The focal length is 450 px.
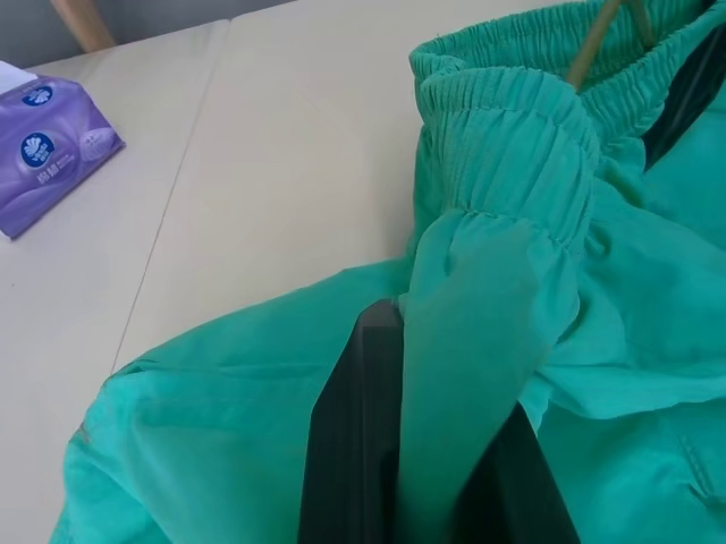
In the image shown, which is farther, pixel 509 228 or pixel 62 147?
pixel 62 147

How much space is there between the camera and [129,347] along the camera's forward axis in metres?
0.24

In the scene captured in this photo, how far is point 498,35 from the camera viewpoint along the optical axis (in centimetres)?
14.9

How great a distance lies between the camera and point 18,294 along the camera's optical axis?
0.29 metres

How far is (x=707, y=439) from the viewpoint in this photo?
0.12 meters

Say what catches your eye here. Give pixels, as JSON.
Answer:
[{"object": "hanger wire", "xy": [592, 43]}]

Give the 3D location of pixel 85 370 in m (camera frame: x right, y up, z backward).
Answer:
(-0.149, -0.052, -0.239)

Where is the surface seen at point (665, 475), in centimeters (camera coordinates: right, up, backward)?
(8.4, -5.6, -12.3)

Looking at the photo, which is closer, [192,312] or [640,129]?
[640,129]

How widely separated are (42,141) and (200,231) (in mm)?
162

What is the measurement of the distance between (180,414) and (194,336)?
0.107 ft

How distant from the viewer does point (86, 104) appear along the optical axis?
13.97 inches

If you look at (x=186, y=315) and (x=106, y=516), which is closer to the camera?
(x=106, y=516)

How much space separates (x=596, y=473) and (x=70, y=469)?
168 mm

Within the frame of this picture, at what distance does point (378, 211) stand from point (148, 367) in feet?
0.49

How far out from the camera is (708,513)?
0.393ft

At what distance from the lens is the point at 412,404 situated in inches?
2.39

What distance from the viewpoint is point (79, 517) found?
14.9cm
